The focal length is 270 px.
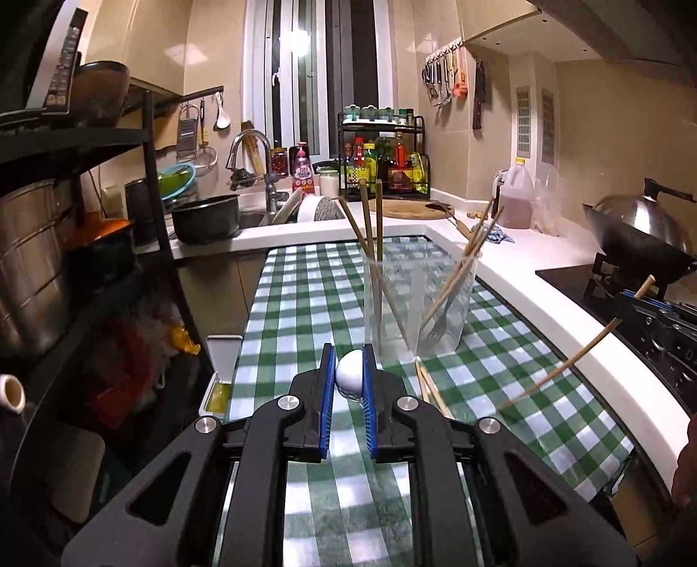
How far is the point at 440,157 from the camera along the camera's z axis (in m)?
1.02

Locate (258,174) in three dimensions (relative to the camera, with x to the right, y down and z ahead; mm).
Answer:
(-451, -538, 1194)

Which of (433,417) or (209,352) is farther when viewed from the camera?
(209,352)

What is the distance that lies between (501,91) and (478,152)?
0.30 metres

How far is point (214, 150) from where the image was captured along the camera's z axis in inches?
41.90

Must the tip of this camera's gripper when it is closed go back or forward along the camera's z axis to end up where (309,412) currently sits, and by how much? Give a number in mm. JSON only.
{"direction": "back", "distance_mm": 54}

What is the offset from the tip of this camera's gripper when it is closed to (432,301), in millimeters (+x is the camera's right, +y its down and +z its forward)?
(106, -12, 197)

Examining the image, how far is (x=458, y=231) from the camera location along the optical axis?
0.73 meters

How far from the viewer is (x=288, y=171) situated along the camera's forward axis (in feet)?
3.92

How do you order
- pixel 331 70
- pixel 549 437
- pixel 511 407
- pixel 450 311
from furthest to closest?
pixel 331 70
pixel 450 311
pixel 511 407
pixel 549 437

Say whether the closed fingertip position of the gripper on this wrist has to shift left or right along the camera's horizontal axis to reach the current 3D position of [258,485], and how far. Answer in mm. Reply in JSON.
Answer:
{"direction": "left", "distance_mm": 20}

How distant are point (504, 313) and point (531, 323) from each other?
0.06 meters

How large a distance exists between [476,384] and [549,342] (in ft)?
0.59

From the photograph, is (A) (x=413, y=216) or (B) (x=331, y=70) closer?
(A) (x=413, y=216)

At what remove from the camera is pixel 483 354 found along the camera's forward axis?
35.6 cm

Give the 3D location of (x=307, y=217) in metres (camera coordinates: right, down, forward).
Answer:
(-0.139, -0.222, 0.872)

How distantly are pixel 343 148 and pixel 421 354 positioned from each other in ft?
3.44

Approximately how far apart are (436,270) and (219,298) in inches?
28.87

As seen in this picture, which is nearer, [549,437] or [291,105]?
[549,437]

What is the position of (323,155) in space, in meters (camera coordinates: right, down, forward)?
(-0.133, -0.658, 1.263)

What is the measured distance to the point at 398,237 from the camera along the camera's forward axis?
32.07 inches

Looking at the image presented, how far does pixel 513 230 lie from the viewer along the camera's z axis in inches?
30.48

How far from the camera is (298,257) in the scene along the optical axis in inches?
28.03

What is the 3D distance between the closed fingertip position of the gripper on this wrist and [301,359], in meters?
0.26

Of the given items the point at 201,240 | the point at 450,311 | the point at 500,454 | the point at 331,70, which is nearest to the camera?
the point at 500,454

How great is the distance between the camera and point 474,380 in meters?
0.31

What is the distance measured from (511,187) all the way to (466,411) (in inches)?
30.66
